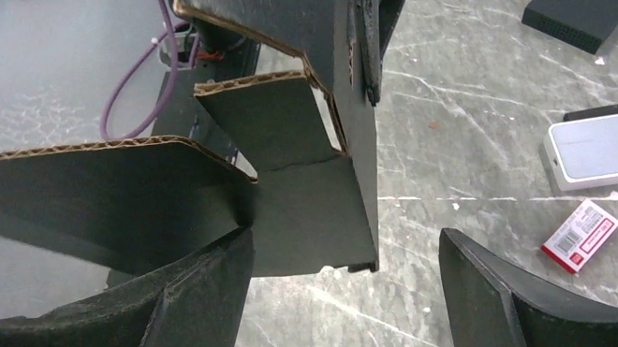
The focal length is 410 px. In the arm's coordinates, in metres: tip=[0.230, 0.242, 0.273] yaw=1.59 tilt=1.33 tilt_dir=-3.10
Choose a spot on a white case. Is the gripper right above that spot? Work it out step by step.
White case: at (604, 150)
Spot straight below the gripper: (346, 238)
Gap right in the picture ≈ 0.227 m
Gap up in the picture ≈ 0.170 m
Picture right, in the arm's axes = (cos(yaw), sin(yaw)) = (cos(1.59), sin(1.59)) = (-0.019, 1.000)
Picture up, in the arm's axes = (-sin(yaw), cos(yaw)) = (-1.000, -0.019)
Move = gap right × picture right + gap up × picture up = 0.227 × (-0.019, 1.000) + 0.170 × (-1.000, -0.019) = (-0.174, 0.224) m
Target = tip + move = (0.230, 0.242) + (-0.174, 0.224) = (0.056, 0.466) m
Length of the move = √((-0.174)² + 0.224²) = 0.284 m
Lined up (within 0.02 m)? 0.284 ≥ 0.02, so no
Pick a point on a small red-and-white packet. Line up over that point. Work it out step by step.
Small red-and-white packet: at (577, 240)
Spot straight below the gripper: (346, 238)
Gap right in the picture ≈ 0.183 m
Gap up in the picture ≈ 0.077 m
Picture right, in the arm's axes = (cos(yaw), sin(yaw)) = (cos(1.59), sin(1.59)) = (-0.019, 1.000)
Picture up, in the arm's axes = (-sin(yaw), cos(yaw)) = (-1.000, -0.019)
Move = gap right × picture right + gap up × picture up = 0.183 × (-0.019, 1.000) + 0.077 × (-1.000, -0.019) = (-0.080, 0.182) m
Target = tip + move = (0.230, 0.242) + (-0.080, 0.182) = (0.150, 0.424) m
Length of the move = √((-0.080)² + 0.182²) = 0.199 m
Lined up before the move (within 0.02 m)? 0.199 ≥ 0.02, so no
